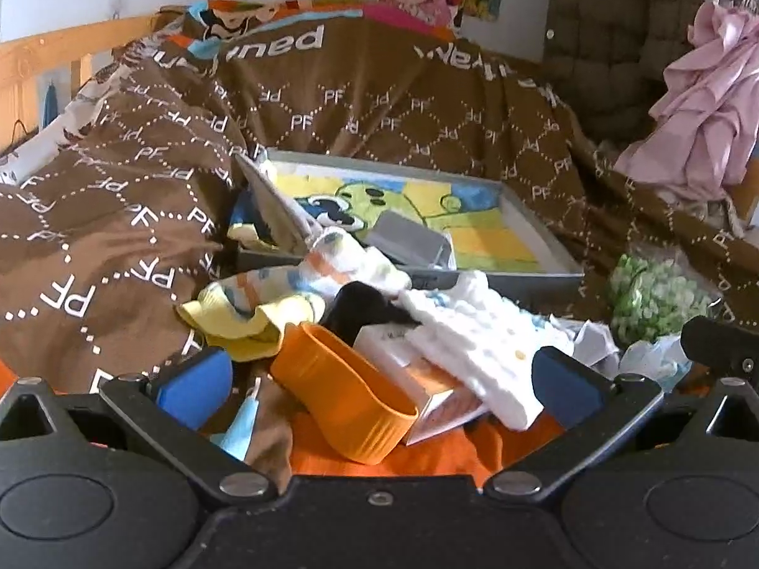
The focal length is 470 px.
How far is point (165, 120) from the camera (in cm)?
52.5
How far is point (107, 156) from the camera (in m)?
0.443
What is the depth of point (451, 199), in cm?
64.1
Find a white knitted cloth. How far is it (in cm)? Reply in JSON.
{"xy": [474, 333], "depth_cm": 30.4}
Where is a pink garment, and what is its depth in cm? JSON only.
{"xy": [743, 86], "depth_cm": 58.0}
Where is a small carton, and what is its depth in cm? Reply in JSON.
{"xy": [443, 400], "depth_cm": 27.5}
